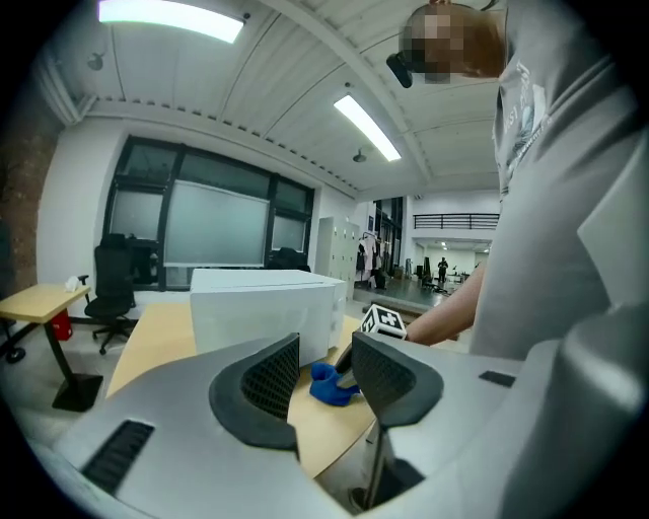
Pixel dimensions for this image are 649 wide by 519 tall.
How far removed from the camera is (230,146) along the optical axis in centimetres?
181.0

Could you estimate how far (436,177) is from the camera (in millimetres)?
2531

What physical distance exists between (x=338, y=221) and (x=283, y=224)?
3.628 feet

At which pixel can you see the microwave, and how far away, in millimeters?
(264,303), 316 millimeters

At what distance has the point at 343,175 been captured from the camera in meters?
3.236

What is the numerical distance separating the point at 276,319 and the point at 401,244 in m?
6.208

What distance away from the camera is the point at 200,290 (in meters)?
0.237

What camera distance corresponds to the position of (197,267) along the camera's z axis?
6.532 feet

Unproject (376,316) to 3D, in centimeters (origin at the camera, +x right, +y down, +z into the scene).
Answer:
(9.6, 10.8, 26.8)

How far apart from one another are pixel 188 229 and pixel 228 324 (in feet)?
8.277

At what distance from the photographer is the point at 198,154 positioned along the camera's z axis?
5.732ft

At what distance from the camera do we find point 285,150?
93.76 inches

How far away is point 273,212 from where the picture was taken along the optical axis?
108.71 inches

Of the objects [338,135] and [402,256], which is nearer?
[338,135]

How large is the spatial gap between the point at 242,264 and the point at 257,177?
5.405 feet

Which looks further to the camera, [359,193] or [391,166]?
[359,193]

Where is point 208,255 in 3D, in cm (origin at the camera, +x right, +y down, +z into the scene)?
(-186.8, -5.0, 210.4)

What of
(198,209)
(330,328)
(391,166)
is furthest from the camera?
(391,166)

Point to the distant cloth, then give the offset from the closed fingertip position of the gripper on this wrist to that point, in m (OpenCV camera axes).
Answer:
[327, 386], offset (-0.004, 0.230, 0.172)
